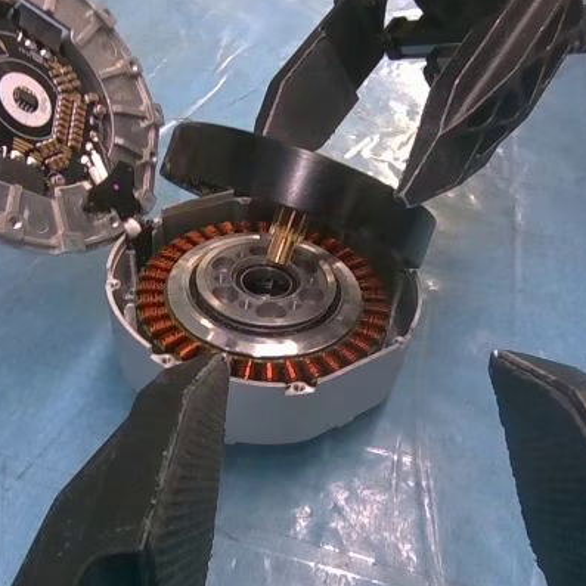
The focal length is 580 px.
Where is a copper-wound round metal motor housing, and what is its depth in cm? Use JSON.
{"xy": [315, 334], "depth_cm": 16.0}
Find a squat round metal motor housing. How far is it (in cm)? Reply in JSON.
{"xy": [269, 412], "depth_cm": 14.7}
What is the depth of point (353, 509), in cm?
15.5
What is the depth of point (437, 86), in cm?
14.1
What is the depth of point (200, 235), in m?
0.184
